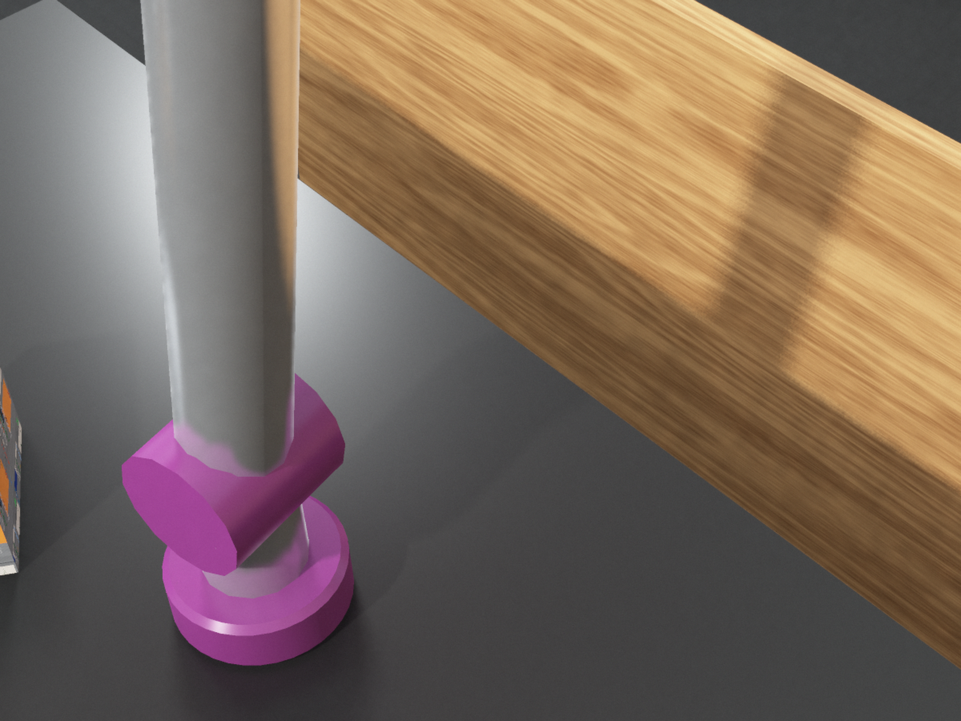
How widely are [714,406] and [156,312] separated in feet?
1.52

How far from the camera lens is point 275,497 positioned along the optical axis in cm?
84.0

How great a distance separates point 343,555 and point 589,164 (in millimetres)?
484

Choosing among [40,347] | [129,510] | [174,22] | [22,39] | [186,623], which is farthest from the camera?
[22,39]

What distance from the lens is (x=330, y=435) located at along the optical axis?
0.86m

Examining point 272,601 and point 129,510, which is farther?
point 129,510

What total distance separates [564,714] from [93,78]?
2.159 feet

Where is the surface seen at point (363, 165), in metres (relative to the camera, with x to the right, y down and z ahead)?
(-0.108, -0.180, 1.581)

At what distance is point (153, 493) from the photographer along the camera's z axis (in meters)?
0.84

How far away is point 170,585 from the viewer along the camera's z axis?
908 millimetres

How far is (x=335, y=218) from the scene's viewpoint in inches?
45.81

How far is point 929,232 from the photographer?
1055 mm

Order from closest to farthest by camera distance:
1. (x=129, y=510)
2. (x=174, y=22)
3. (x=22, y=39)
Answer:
(x=174, y=22) < (x=129, y=510) < (x=22, y=39)

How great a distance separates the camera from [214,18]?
603 millimetres

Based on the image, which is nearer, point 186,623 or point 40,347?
point 186,623

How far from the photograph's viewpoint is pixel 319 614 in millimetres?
900

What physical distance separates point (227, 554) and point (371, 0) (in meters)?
0.70

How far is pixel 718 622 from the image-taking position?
91.8 centimetres

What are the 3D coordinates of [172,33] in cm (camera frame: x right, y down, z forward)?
(-11.1, -11.8, 61.4)

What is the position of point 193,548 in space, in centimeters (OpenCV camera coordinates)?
(-14.4, 9.4, 85.7)

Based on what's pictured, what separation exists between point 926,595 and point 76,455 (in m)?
0.62

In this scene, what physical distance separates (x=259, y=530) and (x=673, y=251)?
53.0cm
